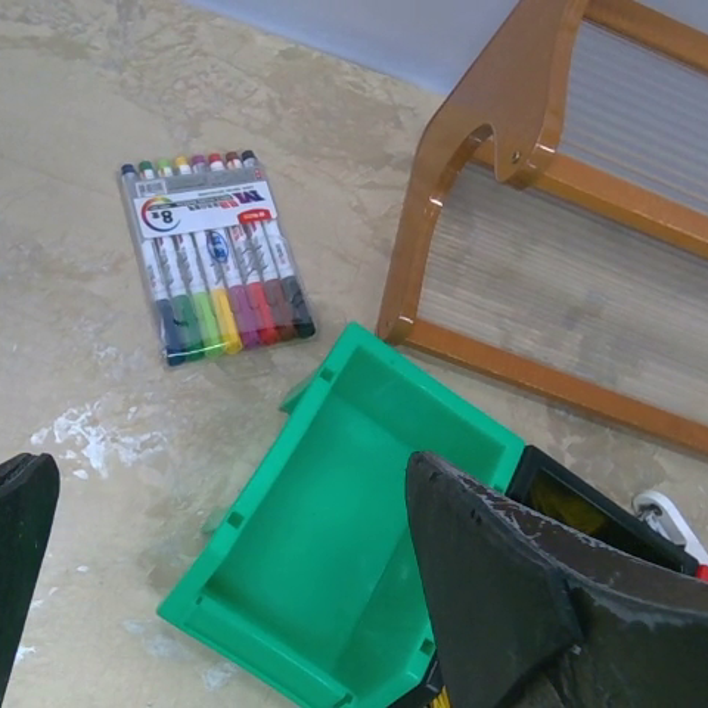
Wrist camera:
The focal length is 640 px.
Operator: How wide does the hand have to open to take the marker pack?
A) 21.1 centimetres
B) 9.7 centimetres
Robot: B
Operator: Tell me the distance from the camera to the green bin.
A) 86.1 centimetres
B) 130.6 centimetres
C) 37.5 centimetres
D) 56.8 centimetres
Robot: C
